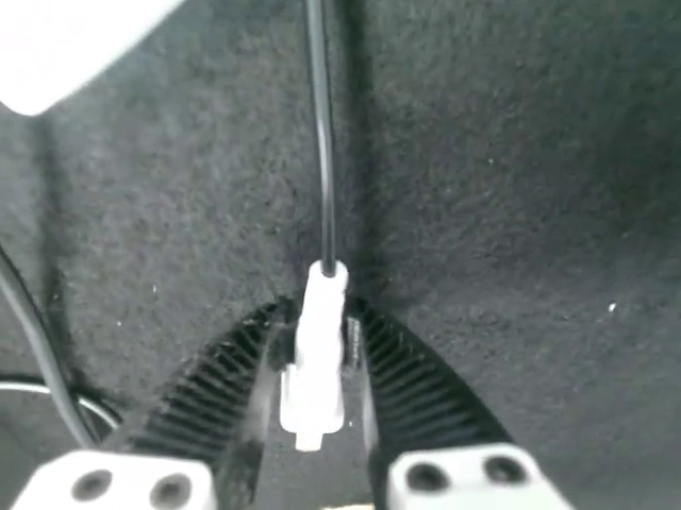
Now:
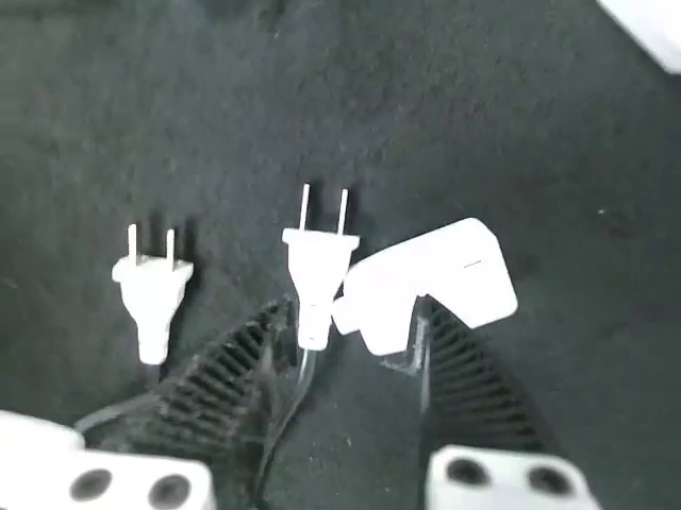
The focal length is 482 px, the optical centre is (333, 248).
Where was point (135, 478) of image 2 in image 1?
on the gripper
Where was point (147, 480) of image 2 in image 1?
on the gripper
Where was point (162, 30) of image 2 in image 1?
out of view
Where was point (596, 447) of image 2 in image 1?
[542, 227]
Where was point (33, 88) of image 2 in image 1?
out of view
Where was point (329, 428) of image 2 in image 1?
[114, 284]
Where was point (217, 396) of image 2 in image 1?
on the gripper
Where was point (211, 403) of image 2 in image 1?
on the gripper
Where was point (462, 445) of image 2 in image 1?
on the gripper
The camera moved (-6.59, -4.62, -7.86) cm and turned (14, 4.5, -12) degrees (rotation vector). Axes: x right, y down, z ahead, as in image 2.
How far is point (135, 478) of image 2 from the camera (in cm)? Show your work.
In image 1: it moves with the camera, so can't triangulate
Estimated depth ≈ 7.3 cm
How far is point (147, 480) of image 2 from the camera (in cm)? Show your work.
In image 1: it moves with the camera, so can't triangulate
Estimated depth ≈ 7.3 cm
